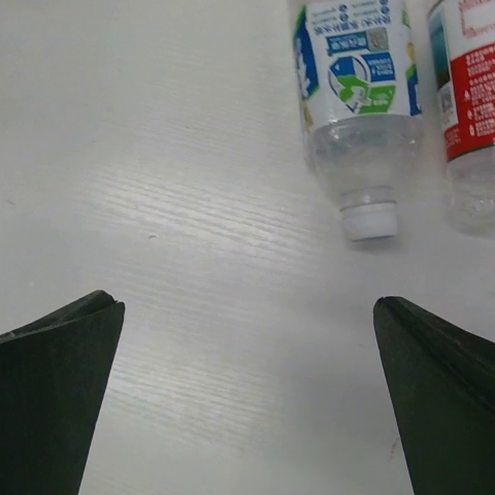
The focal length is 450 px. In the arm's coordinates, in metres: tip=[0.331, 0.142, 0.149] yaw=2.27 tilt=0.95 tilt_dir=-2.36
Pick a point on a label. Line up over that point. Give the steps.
Label: pixel (492, 35)
Where the gripper would land: (272, 290)
Error right in the image ≈ 0.116 m
Error up in the image ≈ 0.134 m
Image right, in the arm's axes = (cos(yaw), sin(yaw)) = (cos(2.27), sin(2.27)) = (-0.644, 0.765)
Image up, in the arm's axes = (-sin(yaw), cos(yaw)) = (-0.765, -0.644)
Move = error right × image right + error up × image up = 0.116 × (-0.644, 0.765) + 0.134 × (-0.765, -0.644) = (-0.177, 0.002) m
New position = tip + move = (0.331, 0.142) + (-0.177, 0.002) = (0.154, 0.144) m
Distance to move = √((-0.177)² + 0.002²) = 0.177 m
Lined up before the move (within 0.02 m)? 0.177 ≥ 0.02, so no
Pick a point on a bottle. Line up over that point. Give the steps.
Bottle: pixel (352, 35)
Where the gripper would land: (272, 290)
Error right in the image ≈ 0.044 m
Error up in the image ≈ 0.135 m
Image right, in the arm's axes = (cos(yaw), sin(yaw)) = (cos(2.27), sin(2.27)) = (-0.644, 0.765)
Image up, in the arm's axes = (-sin(yaw), cos(yaw)) = (-0.765, -0.644)
Move = error right × image right + error up × image up = 0.044 × (-0.644, 0.765) + 0.135 × (-0.765, -0.644) = (-0.132, -0.053) m
New position = tip + move = (0.331, 0.142) + (-0.132, -0.053) = (0.199, 0.089) m
Distance to move = √((-0.132)² + (-0.053)²) = 0.142 m
Lined up before the move (within 0.02 m)? 0.142 ≥ 0.02, so no
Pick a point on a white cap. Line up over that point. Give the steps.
White cap: pixel (370, 219)
Where the gripper would land: (272, 290)
Error right in the image ≈ 0.056 m
Error up in the image ≈ 0.040 m
Image right, in the arm's axes = (cos(yaw), sin(yaw)) = (cos(2.27), sin(2.27)) = (-0.644, 0.765)
Image up, in the arm's axes = (-sin(yaw), cos(yaw)) = (-0.765, -0.644)
Move = error right × image right + error up × image up = 0.056 × (-0.644, 0.765) + 0.040 × (-0.765, -0.644) = (-0.067, 0.017) m
New position = tip + move = (0.331, 0.142) + (-0.067, 0.017) = (0.264, 0.159) m
Distance to move = √((-0.067)² + 0.017²) = 0.069 m
Lined up before the move (within 0.02 m)? 0.069 ≥ 0.02, so no
